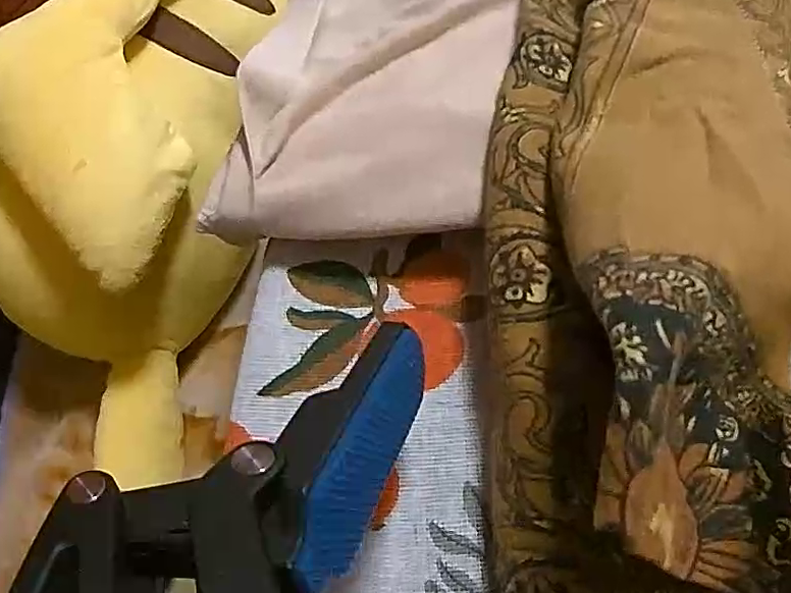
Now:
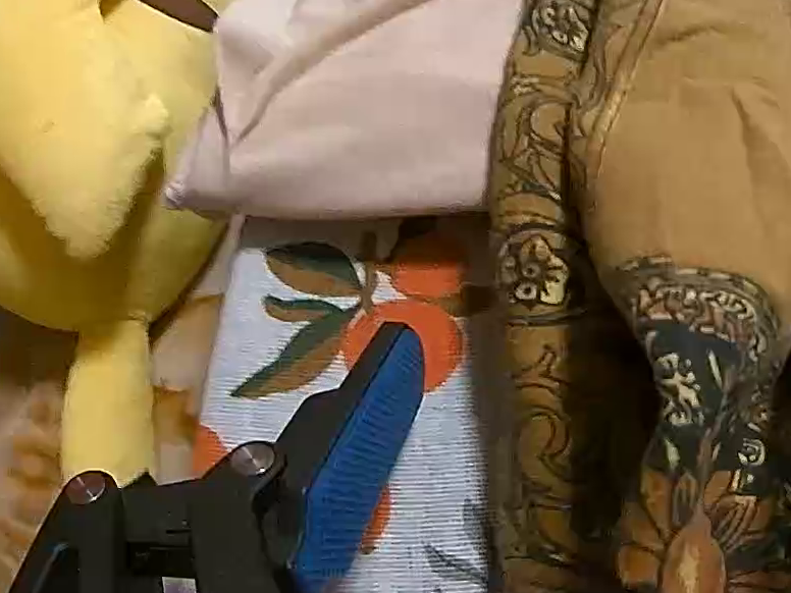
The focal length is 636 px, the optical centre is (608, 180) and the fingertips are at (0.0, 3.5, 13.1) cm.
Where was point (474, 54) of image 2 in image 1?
[471, 88]
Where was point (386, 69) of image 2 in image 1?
[393, 104]
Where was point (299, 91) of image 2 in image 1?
[315, 126]
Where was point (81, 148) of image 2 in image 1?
[111, 185]
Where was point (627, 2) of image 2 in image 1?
[604, 35]
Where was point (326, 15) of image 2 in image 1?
[338, 57]
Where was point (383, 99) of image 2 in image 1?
[391, 130]
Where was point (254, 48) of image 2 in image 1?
[274, 89]
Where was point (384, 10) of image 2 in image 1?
[391, 51]
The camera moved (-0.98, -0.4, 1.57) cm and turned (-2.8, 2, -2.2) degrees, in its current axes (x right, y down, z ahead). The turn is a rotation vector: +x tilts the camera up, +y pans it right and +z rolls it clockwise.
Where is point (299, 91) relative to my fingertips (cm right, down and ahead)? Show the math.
Match in image 1: (315, 126)
Lens distortion: too large to triangulate
Depth: about 14.0 cm
Right of the camera: about -7.5 cm
Down from the camera: about -2.2 cm
Offset = (right, down, depth) - fingertips = (-7.5, -2.2, 14.0) - (0.0, 3.5, 13.1) = (-7.5, -5.7, 0.9) cm
Is that point where the fingertips would close? no
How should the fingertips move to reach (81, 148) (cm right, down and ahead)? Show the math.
Match in image 1: (111, 185)
Lens distortion: too large to triangulate
Depth: about 22.1 cm
Right of the camera: about -24.8 cm
Down from the camera: about -1.5 cm
Offset = (right, down, depth) - fingertips = (-24.8, -1.5, 22.1) - (0.0, 3.5, 13.1) = (-24.8, -5.0, 9.0) cm
Is that point where the fingertips would close? no
